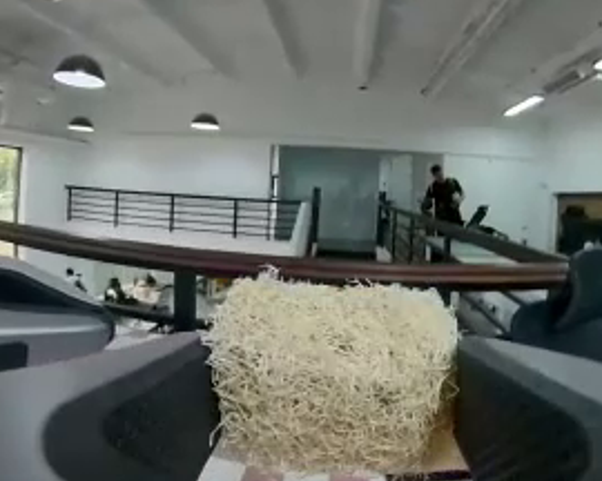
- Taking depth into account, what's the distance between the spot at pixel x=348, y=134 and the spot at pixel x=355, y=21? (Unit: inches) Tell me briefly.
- Between the spot at pixel x=348, y=134 and the spot at pixel x=355, y=21, the distance is 102.1 inches.
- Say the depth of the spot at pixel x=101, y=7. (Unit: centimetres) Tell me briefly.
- The depth of the spot at pixel x=101, y=7 is 354.6 centimetres.
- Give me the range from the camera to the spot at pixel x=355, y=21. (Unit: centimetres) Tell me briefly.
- The range from the camera to the spot at pixel x=355, y=21 is 386.6 centimetres.
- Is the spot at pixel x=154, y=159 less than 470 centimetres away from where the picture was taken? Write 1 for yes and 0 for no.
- 0
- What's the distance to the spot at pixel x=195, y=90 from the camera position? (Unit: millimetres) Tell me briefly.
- The spot at pixel x=195, y=90 lies at roughly 6468 millimetres from the camera.
